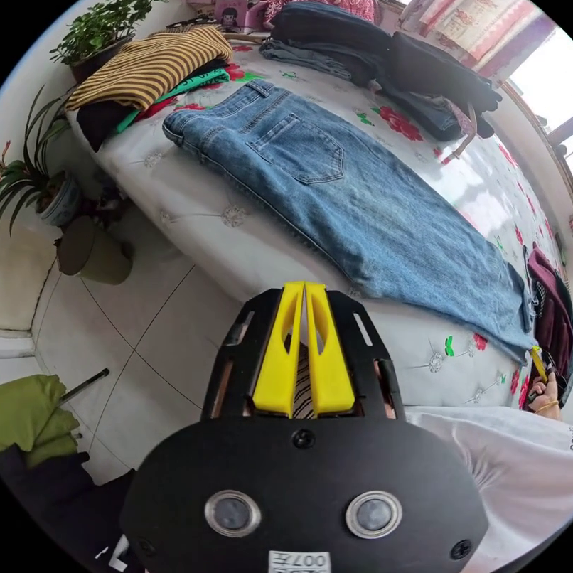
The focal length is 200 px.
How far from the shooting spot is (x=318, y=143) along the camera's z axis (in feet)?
1.03

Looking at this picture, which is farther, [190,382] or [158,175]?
[190,382]

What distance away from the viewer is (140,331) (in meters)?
1.04

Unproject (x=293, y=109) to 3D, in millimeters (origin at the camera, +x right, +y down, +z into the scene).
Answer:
(5, -353, 306)

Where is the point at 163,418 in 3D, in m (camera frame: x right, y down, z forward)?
(-0.775, 0.801, 0.949)

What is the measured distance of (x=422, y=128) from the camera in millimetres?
439

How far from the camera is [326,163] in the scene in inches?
12.34

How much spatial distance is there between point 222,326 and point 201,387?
392mm

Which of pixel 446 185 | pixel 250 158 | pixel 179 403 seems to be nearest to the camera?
pixel 250 158

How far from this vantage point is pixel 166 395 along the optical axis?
99.2 centimetres

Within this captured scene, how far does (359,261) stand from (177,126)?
34.3 centimetres

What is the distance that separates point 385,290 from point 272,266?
0.17 m

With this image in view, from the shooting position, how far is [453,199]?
387 millimetres

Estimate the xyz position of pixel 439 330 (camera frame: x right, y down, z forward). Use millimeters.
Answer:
(287, 85, 302)

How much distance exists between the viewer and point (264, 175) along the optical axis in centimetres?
23.7

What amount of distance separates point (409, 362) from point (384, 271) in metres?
0.16

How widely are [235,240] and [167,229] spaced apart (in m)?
0.13

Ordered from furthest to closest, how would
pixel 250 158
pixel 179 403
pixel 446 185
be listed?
pixel 179 403, pixel 446 185, pixel 250 158

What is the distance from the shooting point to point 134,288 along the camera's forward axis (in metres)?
1.08

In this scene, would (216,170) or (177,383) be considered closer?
(216,170)

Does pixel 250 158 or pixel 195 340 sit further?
pixel 195 340

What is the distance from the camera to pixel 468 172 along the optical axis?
1.468 feet

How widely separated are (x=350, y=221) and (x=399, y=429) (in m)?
0.30
